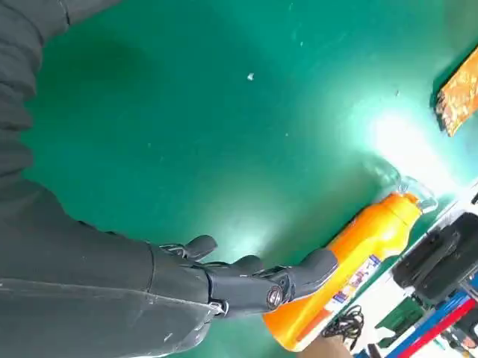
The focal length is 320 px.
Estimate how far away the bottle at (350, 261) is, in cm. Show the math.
Physical size ~ 28.3 cm
Edge pixels: (275, 337), (425, 187)
Apparent size = sqrt((425 - 275)**2 + (337 - 187)**2) = 212 px
Distance = focal length * physical size / apparent size = 320 * 28.3 / 212 = 42.7 cm
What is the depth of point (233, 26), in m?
0.193
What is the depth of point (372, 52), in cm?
27.3
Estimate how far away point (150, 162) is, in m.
0.221
